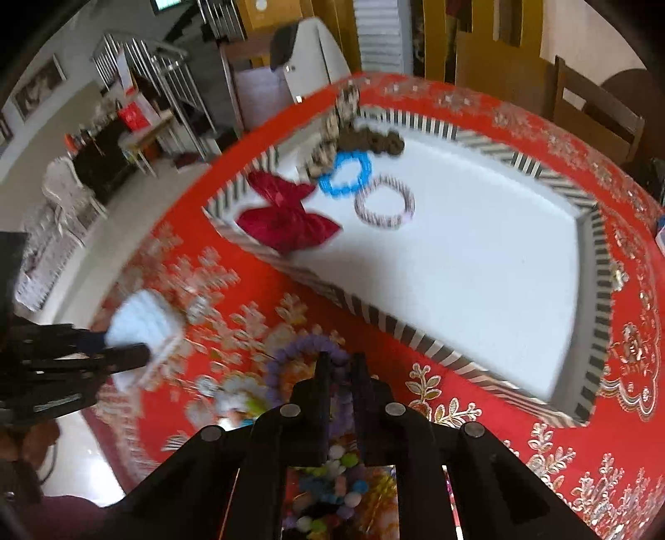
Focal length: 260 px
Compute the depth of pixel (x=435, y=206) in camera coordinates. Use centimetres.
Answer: Depth: 20 cm.
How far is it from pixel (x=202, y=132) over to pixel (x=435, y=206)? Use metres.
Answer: Just about 2.30 m.
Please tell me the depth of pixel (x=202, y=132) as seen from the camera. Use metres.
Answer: Roughly 1.65 m.
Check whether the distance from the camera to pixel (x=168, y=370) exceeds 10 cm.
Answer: yes
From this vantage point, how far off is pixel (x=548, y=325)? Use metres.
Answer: The camera is 0.14 m from pixel (x=548, y=325).
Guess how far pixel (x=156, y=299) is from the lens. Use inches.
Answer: Approximately 7 in.
